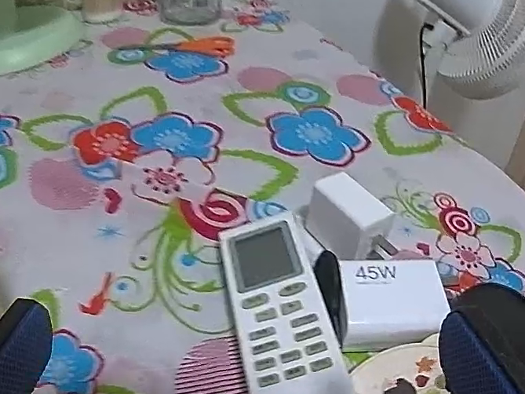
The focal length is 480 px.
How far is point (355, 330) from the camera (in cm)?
21.7
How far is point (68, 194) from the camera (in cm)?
31.3
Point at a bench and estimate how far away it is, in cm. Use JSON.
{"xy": [160, 90], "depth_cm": 43.5}
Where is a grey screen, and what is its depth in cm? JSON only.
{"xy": [266, 256], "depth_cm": 25.0}
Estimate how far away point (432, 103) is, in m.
1.068
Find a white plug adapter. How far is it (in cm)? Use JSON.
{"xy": [349, 215], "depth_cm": 25.9}
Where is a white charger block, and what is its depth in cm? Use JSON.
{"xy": [395, 301], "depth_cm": 22.4}
